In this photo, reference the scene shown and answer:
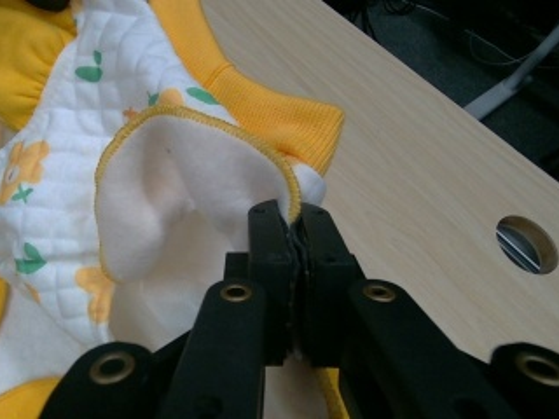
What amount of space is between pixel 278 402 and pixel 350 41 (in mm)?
338

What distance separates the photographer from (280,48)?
0.360m

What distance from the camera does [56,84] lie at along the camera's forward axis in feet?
0.485

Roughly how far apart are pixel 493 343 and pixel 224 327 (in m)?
0.256

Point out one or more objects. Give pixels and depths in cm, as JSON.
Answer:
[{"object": "armhole", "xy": [294, 198], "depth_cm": 10.2}]

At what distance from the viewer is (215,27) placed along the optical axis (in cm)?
35.6

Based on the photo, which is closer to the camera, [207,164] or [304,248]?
[304,248]

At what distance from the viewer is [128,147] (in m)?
0.108

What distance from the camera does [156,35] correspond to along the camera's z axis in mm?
138

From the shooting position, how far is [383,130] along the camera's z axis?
334 millimetres

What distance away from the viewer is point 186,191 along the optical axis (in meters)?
0.120

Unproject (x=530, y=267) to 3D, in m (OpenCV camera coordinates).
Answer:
(0.188, 0.044, 0.298)

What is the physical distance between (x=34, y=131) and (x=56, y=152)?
1.4 cm

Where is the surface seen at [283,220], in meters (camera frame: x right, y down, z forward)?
(0.001, 0.003, 0.098)

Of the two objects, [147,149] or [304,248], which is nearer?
[304,248]

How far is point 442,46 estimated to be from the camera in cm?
157.1

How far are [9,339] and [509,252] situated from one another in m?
0.338

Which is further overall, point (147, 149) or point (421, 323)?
point (147, 149)
